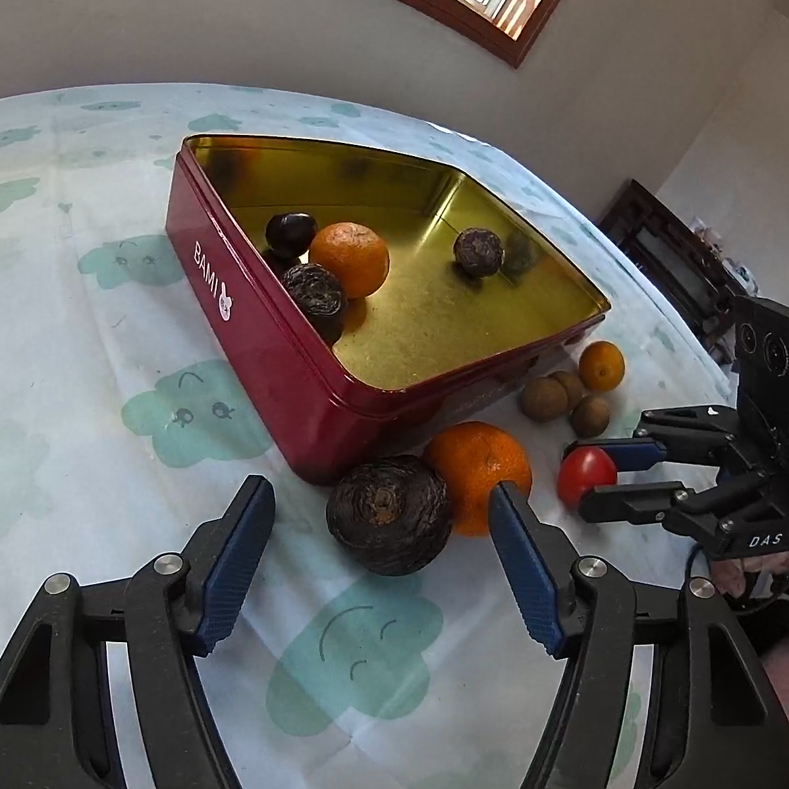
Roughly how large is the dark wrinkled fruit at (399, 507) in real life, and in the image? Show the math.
True size ≈ 3.5 cm
Edge pixels: (351, 555), (435, 472)
Size in pixels = √((435 - 351)² + (555 - 472)²) = 118 px
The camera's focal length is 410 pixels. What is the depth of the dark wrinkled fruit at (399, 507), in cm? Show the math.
Depth = focal length × true size / size in pixels = 410 × 3.5 / 118 = 12.2 cm
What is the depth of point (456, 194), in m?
0.316
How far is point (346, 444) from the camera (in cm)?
11.8
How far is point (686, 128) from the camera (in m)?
1.556
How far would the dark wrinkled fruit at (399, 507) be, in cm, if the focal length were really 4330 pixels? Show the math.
Depth = focal length × true size / size in pixels = 4330 × 3.5 / 118 = 128.4 cm
